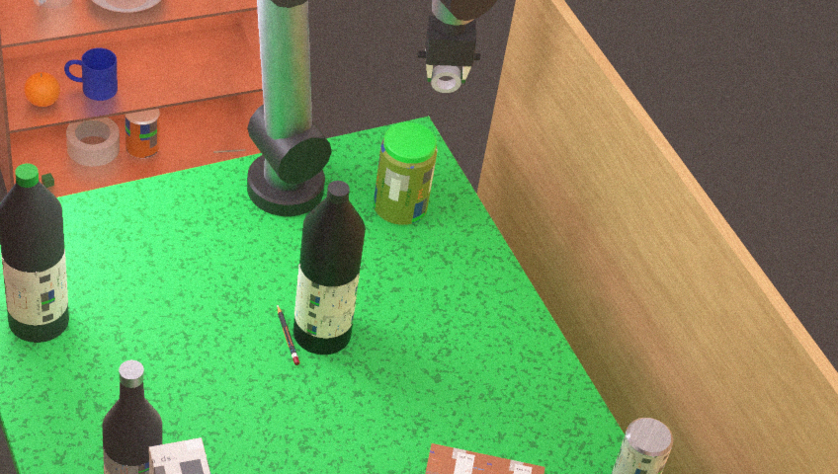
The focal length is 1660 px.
[request] What's the range from the camera to the jar at x=405, y=173?
[reply] Approx. 2.57 m.
[request] Let me know the depth of the bottle at x=328, y=273.
[reply] Approx. 2.33 m.
[request] Depth to point x=786, y=337, please.
[reply] Approx. 2.22 m.
[request] which one closer to camera, point x=682, y=3 or point x=549, y=94?
[reply] Point x=549, y=94.
[request] Tell me the distance from the viewpoint to point x=187, y=67.
[reply] Approx. 3.52 m.
[request] Point x=279, y=316 — depth?
[reply] Approx. 2.50 m.
[request] How much distance separates the camera from point x=502, y=406?
[reply] Approx. 2.44 m.
[request] At what distance from the camera does point x=52, y=299 appear?
[reply] Approx. 2.37 m.
